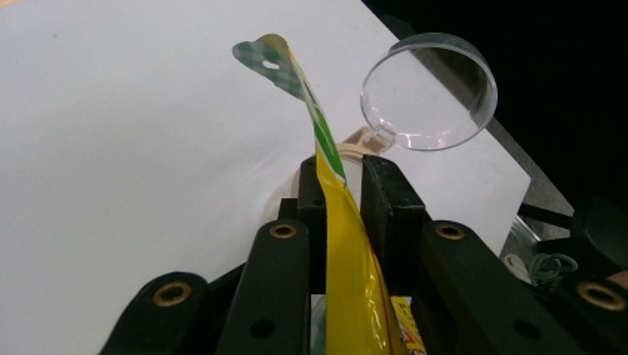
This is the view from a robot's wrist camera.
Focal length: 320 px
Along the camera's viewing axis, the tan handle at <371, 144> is 24 cm out.
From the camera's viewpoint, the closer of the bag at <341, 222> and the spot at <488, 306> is the spot at <488, 306>.
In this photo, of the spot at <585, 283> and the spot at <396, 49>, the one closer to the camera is the spot at <585, 283>.
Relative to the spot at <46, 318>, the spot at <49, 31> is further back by 5 cm.
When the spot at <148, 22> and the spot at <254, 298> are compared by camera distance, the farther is the spot at <148, 22>.
